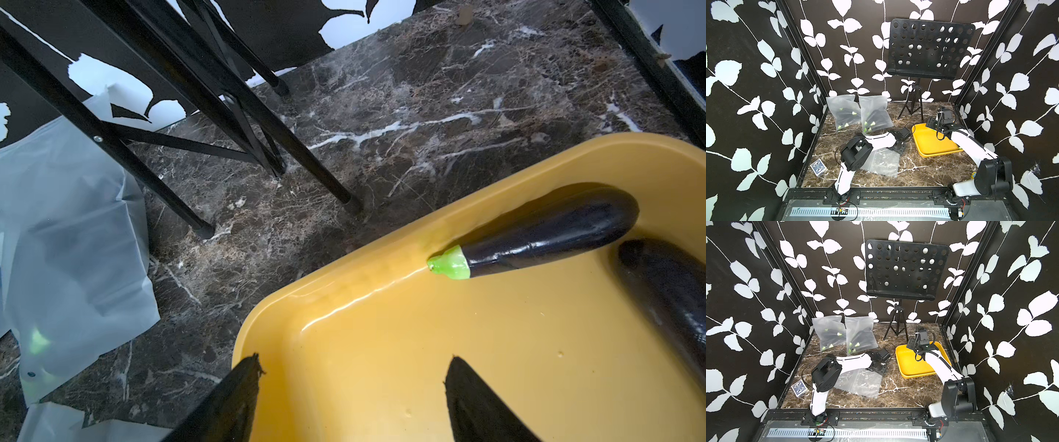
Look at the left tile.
Operator: I need to know if the yellow tray near (x=381, y=345) is closer than 60 centimetres to the camera. Yes or no?
Robot: Yes.
Operator: I need to know if the spot at (x=87, y=302) is closer than 16 centimetres to the camera. Yes or no?
Robot: No.
Operator: I need to know if the spot at (x=595, y=161) is closer than 30 centimetres to the camera. Yes or no?
Robot: Yes.
